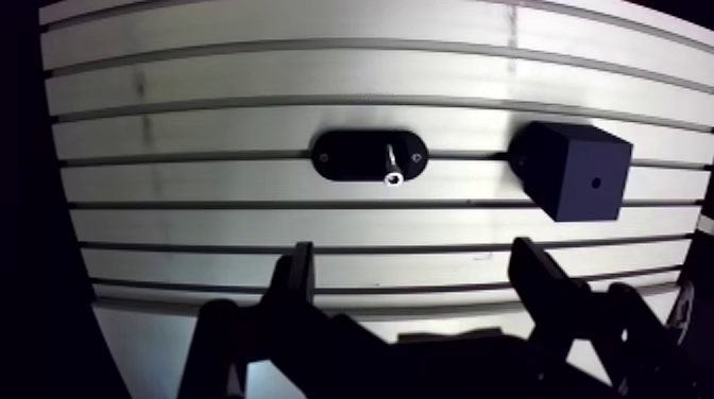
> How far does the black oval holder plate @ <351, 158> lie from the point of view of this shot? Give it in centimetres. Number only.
35.4
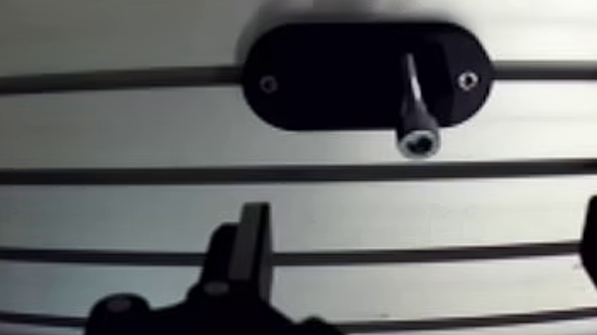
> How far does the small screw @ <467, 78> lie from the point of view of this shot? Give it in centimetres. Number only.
26.4
